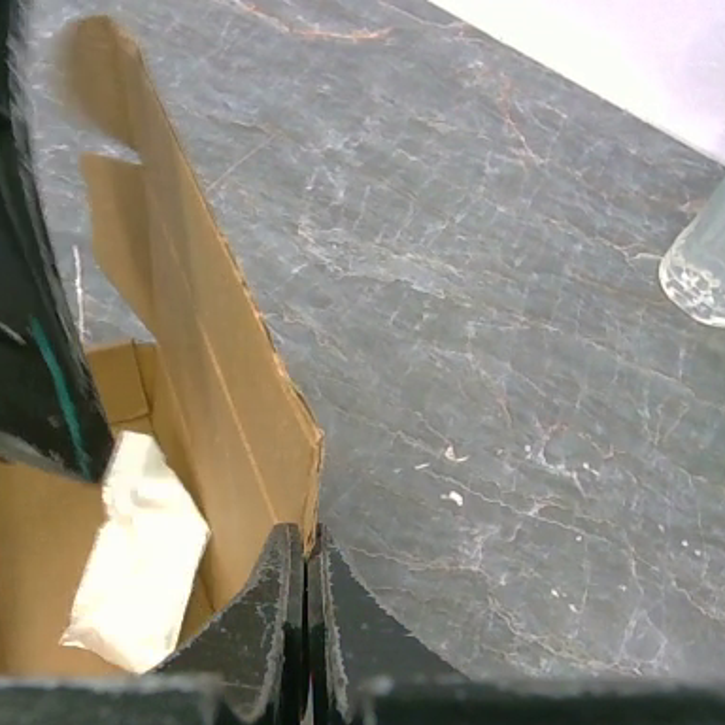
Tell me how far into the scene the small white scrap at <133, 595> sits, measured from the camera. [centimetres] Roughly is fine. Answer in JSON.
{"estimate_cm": 29}
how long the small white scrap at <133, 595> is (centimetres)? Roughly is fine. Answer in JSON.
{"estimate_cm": 8}
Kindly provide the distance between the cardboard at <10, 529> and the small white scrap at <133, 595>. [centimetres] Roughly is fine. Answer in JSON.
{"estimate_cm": 8}
